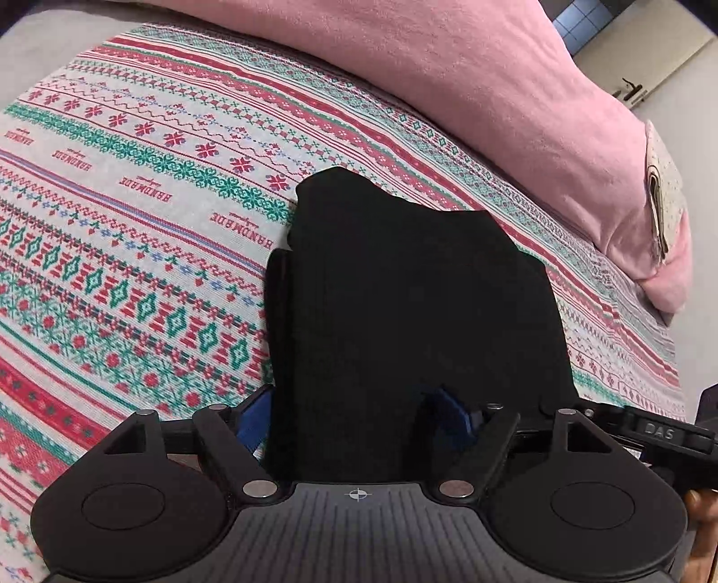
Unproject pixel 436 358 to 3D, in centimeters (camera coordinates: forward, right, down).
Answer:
(17.7, 4.2, 2.7)

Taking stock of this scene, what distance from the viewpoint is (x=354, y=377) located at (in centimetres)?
15.5

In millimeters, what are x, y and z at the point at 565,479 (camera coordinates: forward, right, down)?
(55, 45, 37)

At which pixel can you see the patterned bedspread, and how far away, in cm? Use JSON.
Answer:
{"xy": [133, 224], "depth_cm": 14.8}

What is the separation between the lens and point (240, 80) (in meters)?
0.238

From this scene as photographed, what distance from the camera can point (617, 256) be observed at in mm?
466

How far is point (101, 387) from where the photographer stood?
112mm

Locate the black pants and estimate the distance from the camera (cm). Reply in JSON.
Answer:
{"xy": [404, 287], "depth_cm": 19.3}

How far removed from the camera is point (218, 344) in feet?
0.486

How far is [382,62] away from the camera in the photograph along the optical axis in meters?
0.289

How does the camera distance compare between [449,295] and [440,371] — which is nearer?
[440,371]

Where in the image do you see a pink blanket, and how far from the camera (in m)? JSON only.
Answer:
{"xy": [494, 89], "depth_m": 0.304}

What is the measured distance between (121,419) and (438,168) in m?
0.336

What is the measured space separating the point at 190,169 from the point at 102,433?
0.159 m

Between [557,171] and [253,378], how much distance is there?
440 mm

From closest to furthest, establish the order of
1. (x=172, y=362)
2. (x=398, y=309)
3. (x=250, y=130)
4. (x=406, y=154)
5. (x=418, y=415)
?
1. (x=172, y=362)
2. (x=418, y=415)
3. (x=398, y=309)
4. (x=250, y=130)
5. (x=406, y=154)

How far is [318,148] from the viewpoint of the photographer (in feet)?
0.794

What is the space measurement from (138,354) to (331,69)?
1.152 feet

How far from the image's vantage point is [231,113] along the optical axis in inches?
8.45

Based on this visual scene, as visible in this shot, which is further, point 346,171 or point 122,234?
point 346,171
